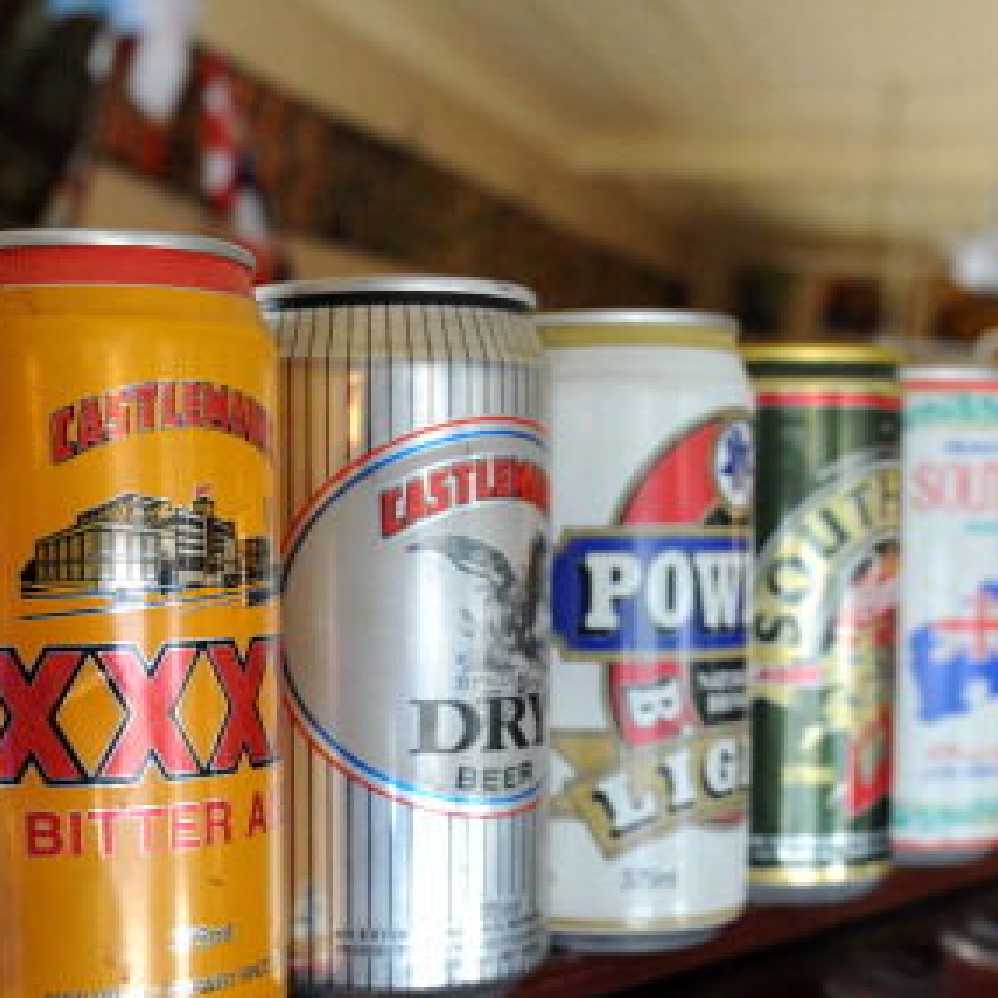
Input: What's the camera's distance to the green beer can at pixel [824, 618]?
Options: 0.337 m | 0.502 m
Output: 0.502 m
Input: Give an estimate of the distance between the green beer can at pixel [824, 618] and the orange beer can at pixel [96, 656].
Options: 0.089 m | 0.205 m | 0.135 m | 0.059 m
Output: 0.205 m
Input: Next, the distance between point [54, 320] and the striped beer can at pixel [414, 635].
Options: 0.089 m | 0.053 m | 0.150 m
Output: 0.089 m
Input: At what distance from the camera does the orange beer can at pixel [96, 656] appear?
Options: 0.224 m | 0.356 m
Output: 0.356 m
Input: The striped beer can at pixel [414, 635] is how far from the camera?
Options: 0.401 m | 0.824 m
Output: 0.401 m
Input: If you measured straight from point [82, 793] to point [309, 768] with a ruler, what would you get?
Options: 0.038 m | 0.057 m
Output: 0.057 m
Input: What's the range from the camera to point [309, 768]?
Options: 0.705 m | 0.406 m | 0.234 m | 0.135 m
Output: 0.406 m
